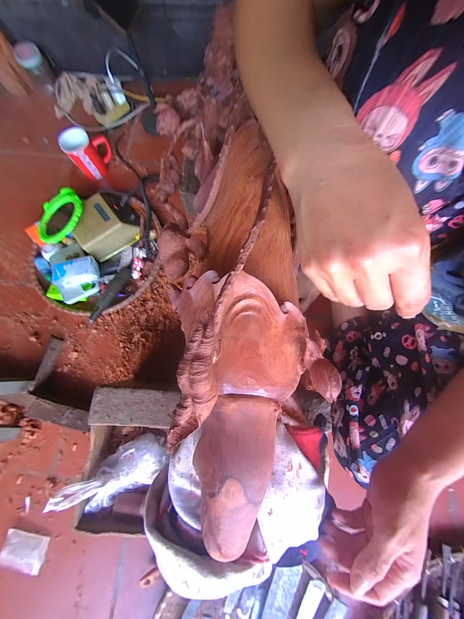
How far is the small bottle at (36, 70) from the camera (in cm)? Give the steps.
Edges: (16, 43), (53, 92)
Real size ~ 18.0 cm
Apparent size = sqrt((53 - 16)**2 + (92 - 43)**2) = 61 px
Focal length ~ 210 px
Depth = focal length * real size / apparent size = 210 * 18.0 / 61 = 62.0 cm
